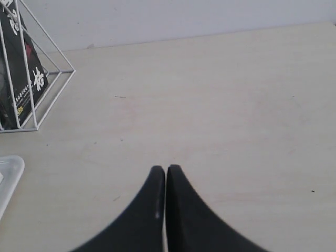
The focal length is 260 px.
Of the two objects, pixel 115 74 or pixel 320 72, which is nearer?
pixel 320 72

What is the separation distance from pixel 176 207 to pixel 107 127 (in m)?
0.336

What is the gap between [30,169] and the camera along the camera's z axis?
13.99 inches

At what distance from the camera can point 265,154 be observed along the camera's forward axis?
32.7 centimetres

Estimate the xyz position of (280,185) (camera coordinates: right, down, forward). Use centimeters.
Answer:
(12.7, 7.9, 29.2)

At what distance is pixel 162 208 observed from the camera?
8.7cm

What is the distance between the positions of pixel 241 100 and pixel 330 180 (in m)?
0.173

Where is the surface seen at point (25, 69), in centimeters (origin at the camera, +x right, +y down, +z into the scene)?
(-24.3, -7.9, 45.0)

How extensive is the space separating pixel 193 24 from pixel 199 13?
2.9 centimetres

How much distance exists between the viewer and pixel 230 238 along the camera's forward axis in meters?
0.066

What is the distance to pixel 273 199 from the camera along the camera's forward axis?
279mm

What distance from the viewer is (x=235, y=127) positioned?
372 millimetres

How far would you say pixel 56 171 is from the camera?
346 millimetres

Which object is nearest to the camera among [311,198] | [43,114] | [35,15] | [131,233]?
[131,233]

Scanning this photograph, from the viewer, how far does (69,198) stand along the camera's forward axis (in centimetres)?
31.1

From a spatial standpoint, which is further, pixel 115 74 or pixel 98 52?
pixel 98 52

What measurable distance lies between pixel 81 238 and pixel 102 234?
23.8 centimetres
